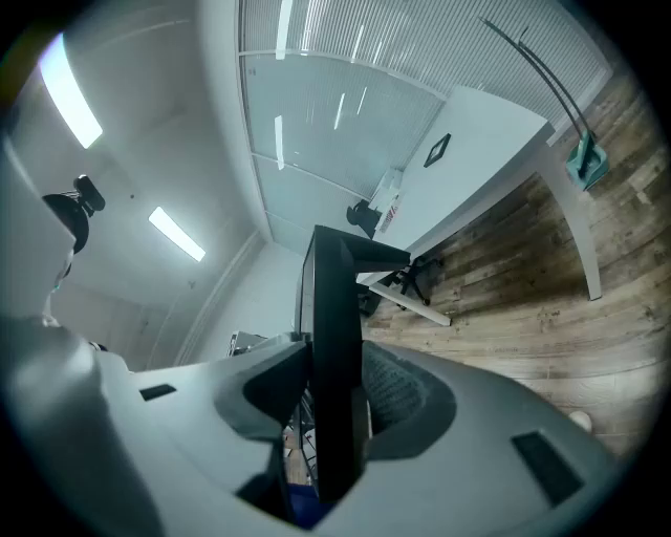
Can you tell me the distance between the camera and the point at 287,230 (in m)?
2.846

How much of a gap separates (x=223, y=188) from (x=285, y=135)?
5.562ft

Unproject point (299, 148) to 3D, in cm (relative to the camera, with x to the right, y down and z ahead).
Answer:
(-34.8, -115.3, 132.6)

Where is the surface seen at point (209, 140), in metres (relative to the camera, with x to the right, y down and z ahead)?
(-1.694, -1.702, 1.454)

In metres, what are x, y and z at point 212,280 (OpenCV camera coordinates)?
(-2.568, 0.301, 2.839)

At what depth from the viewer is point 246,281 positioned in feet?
10.904

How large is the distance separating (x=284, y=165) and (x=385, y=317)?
2.219 m

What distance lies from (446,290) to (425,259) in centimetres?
57.4

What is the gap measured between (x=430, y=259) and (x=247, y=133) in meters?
2.407

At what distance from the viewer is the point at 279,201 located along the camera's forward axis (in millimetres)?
2207

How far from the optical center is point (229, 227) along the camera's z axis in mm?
2736

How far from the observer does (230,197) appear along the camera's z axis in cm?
243.4

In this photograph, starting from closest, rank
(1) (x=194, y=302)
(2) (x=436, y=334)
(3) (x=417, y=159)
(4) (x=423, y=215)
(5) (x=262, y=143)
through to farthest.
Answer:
(4) (x=423, y=215)
(3) (x=417, y=159)
(2) (x=436, y=334)
(5) (x=262, y=143)
(1) (x=194, y=302)

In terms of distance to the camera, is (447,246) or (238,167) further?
(238,167)

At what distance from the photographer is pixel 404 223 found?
594 mm

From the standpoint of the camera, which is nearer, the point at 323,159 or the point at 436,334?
the point at 436,334

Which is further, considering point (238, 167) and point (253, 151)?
point (238, 167)

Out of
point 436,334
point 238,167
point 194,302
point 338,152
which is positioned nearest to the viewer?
point 436,334

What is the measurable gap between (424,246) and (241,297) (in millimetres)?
3691

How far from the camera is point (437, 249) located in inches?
58.57

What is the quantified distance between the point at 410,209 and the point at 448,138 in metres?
0.322

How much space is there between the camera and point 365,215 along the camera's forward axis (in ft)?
5.060

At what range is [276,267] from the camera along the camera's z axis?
3.506 m
